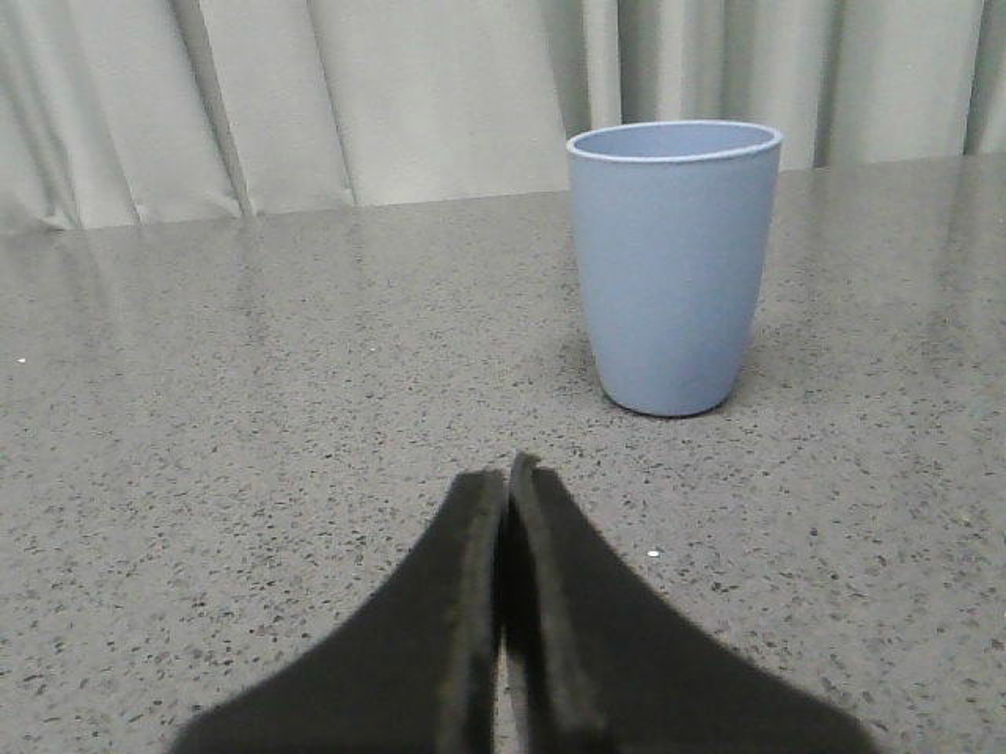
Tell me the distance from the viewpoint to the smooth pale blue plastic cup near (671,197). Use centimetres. Roughly 25.6 cm from the viewpoint.
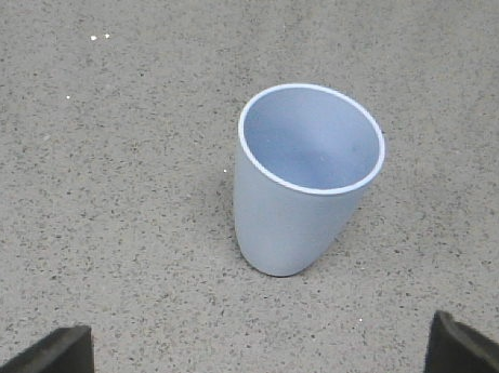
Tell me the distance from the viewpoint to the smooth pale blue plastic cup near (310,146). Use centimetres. Roughly 32.7 cm from the viewpoint.
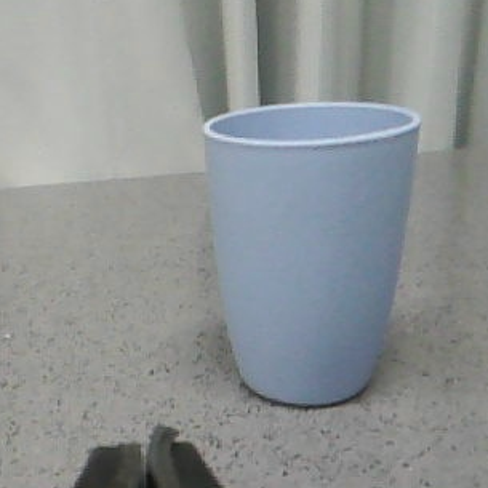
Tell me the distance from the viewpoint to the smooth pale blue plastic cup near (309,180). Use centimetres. Roughly 25.8 cm from the viewpoint.
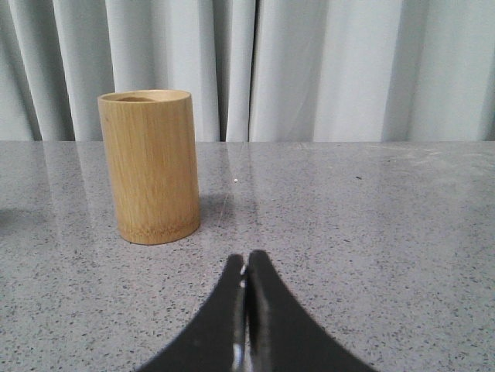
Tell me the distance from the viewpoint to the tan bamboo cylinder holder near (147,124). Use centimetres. Roughly 30.4 cm from the viewpoint.
